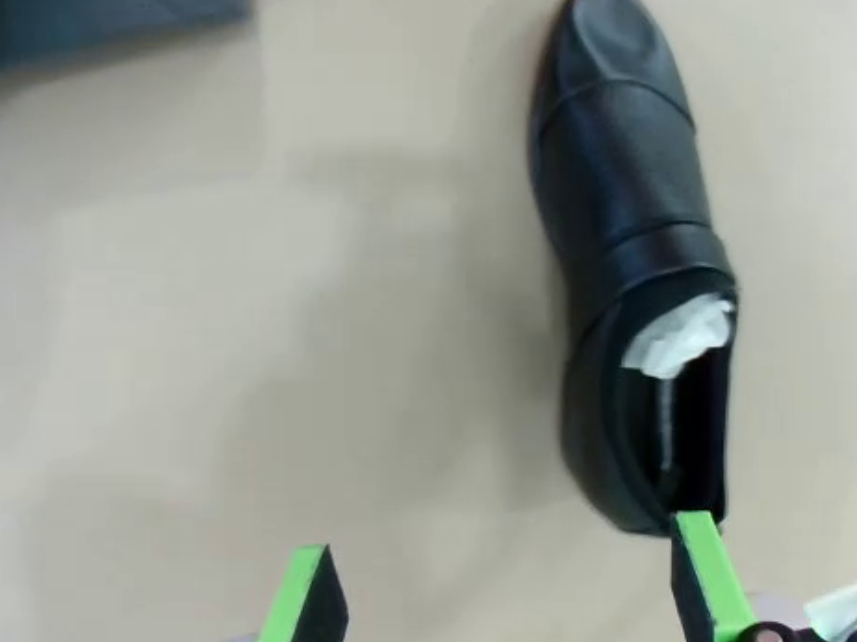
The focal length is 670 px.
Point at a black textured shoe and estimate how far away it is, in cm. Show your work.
Pixel: (613, 154)
Edge pixels: (561, 263), (720, 245)
Size in the image = sqrt((720 - 561)^2 + (263 - 245)^2) = 160 px
Actual size: about 7.2 cm
Distance from the camera = focal length * actual size / size in the image = 670 * 7.2 / 160 = 30.1 cm
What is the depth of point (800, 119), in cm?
36.5
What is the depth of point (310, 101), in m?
0.303
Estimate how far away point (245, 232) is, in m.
0.308
